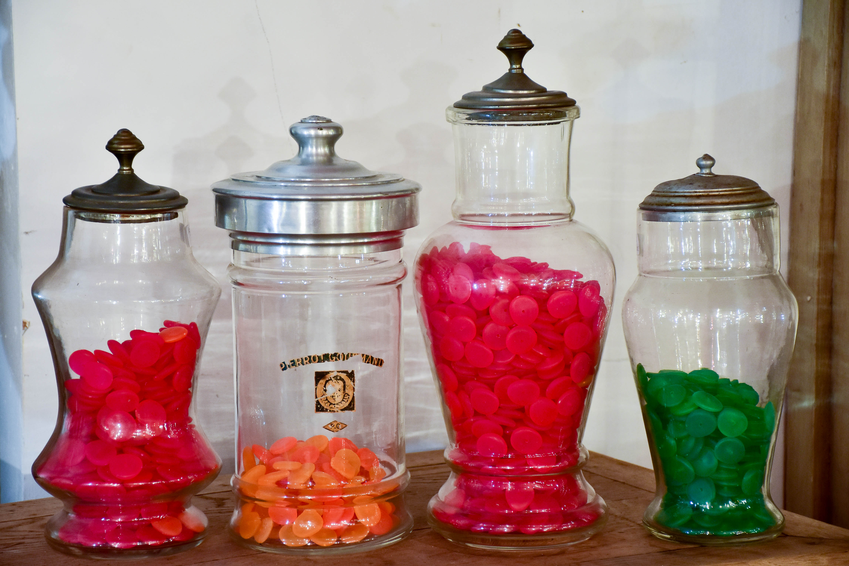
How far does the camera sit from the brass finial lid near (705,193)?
That's 868 millimeters.
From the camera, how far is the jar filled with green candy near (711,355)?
897 millimeters from the camera.
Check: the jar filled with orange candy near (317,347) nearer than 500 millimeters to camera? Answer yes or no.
no
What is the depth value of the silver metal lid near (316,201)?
836 millimeters, roughly.
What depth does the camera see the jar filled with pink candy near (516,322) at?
That's 859 millimeters.
